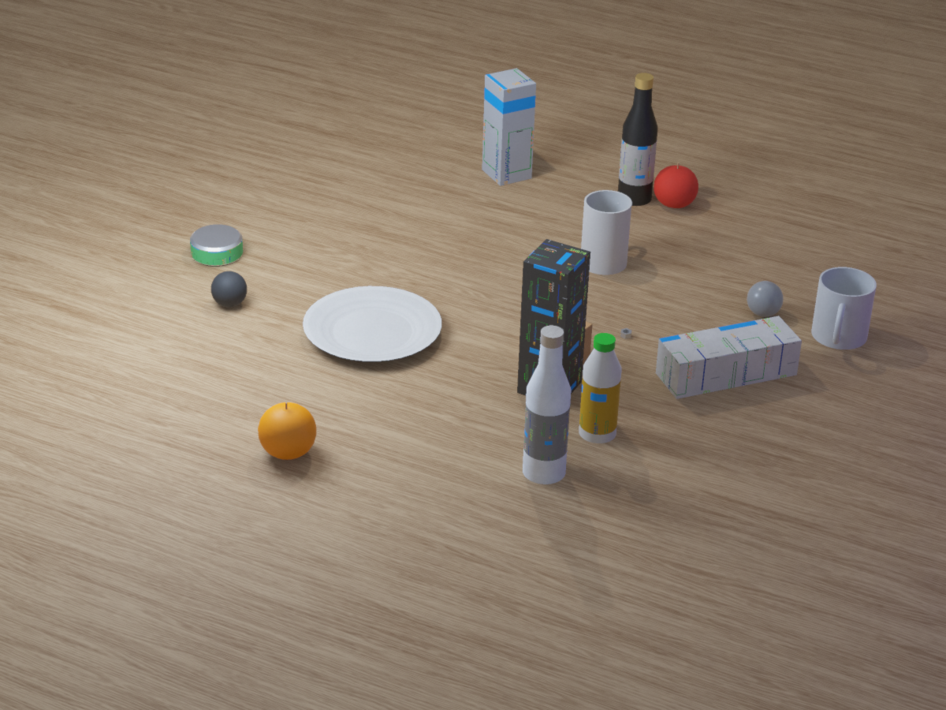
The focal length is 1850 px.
> Which one is deeper in the image, the bottle located at column 600, row 391 or the can located at column 216, row 245?
A. the can
B. the bottle
A
> Looking at this photo, would you say the box located at column 553, row 305 is nearer to the camera than pixel column 621, row 74?
A. No
B. Yes
B
> What's the length of the vector from the box located at column 553, row 305 to the mug located at column 606, row 230?
A. 0.3 m
B. 0.2 m
C. 0.4 m
D. 0.1 m
C
> Camera-to-mug located at column 606, row 230 range?
A. 3.0 m
B. 12.1 m
C. 6.0 m
D. 1.5 m
A
> In the actual world, the bottle located at column 600, row 391 is how far from the can located at column 216, row 245?
A. 0.8 m
B. 0.4 m
A
> Camera-wise, pixel column 554, row 480 or pixel column 523, row 255, which is closer?
A. pixel column 554, row 480
B. pixel column 523, row 255
A
